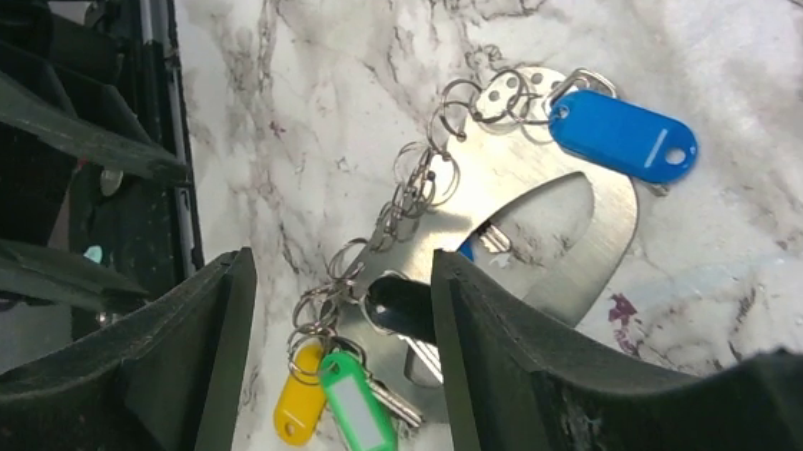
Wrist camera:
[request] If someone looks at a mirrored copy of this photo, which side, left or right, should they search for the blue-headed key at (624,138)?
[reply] Left
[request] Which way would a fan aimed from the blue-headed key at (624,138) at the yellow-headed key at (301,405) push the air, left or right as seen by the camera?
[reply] Left
